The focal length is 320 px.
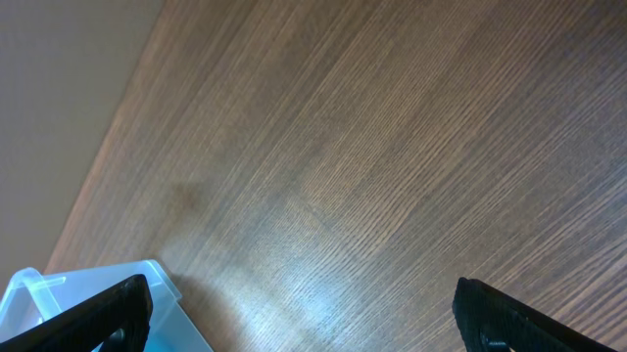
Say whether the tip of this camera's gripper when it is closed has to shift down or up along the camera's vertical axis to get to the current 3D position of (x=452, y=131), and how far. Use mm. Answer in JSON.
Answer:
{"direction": "up", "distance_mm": 70}

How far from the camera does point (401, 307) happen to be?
0.275 meters

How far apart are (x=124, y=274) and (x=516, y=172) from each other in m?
0.403

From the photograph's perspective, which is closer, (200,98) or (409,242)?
(409,242)

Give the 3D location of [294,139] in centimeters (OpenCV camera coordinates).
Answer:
(-1.6, -3.6, 32.0)

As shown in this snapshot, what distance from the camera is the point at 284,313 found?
0.324m

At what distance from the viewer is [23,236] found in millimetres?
483

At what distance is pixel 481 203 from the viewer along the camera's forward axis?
9.80 inches

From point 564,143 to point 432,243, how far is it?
121 mm

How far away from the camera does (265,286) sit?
13.16 inches

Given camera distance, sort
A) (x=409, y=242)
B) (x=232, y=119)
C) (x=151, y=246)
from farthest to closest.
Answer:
1. (x=151, y=246)
2. (x=232, y=119)
3. (x=409, y=242)

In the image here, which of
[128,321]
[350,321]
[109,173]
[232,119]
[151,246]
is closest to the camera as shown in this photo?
[128,321]

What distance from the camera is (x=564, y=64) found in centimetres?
22.7

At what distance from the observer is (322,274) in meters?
0.307

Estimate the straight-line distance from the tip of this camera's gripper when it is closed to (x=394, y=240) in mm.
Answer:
198

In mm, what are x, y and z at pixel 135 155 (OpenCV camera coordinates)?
(-234, -25, 422)

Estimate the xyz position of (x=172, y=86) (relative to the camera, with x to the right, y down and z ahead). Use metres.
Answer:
(-0.171, -0.110, 0.393)

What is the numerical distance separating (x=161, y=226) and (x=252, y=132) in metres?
0.179

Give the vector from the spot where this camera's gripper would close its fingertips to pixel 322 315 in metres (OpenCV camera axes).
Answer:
(0.012, 0.101, 0.212)

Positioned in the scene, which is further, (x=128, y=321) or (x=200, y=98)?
(x=200, y=98)

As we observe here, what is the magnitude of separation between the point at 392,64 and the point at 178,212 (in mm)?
295

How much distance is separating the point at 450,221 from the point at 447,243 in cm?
1.9

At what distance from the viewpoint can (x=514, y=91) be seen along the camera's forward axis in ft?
0.786

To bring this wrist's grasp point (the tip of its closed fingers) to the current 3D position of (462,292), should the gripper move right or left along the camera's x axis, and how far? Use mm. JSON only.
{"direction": "right", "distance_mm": 45}

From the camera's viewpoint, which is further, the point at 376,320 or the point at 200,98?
the point at 200,98

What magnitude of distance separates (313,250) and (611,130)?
24.8 cm

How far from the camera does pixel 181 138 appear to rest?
0.386 m
